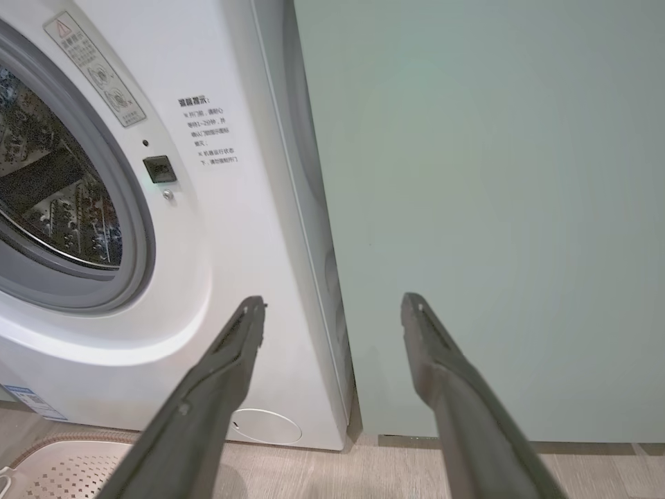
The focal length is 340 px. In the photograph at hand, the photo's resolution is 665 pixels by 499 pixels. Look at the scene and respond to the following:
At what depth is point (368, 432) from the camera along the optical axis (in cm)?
47.7

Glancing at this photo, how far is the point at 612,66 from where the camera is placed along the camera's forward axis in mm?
192

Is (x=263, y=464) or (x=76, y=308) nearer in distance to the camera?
(x=76, y=308)

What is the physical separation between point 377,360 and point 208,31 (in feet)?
1.10

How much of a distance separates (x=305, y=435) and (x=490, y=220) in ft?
1.38

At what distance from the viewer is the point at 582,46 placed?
0.616 feet

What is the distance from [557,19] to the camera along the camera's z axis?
182mm

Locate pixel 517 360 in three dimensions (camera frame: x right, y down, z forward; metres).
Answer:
(0.193, 0.116, 0.350)

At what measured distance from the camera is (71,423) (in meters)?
0.66

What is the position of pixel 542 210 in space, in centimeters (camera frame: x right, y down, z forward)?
(15.5, -2.8, 24.9)

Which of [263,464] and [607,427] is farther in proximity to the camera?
[263,464]

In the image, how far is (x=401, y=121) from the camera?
0.22 m

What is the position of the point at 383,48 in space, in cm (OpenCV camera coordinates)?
(3.0, -11.9, 20.0)

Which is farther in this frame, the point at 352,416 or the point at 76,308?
the point at 352,416

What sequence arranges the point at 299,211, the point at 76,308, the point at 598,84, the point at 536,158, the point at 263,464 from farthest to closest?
the point at 263,464, the point at 76,308, the point at 299,211, the point at 536,158, the point at 598,84

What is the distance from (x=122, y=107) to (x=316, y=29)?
6.38 inches

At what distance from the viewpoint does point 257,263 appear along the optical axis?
30.5cm

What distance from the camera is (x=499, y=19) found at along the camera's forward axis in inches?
7.28

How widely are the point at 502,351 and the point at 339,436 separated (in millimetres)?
281

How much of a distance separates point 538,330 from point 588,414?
0.18 meters

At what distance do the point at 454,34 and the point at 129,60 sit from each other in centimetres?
20.3

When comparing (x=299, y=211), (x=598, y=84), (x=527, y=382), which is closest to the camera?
(x=598, y=84)

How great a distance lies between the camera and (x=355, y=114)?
22.4cm
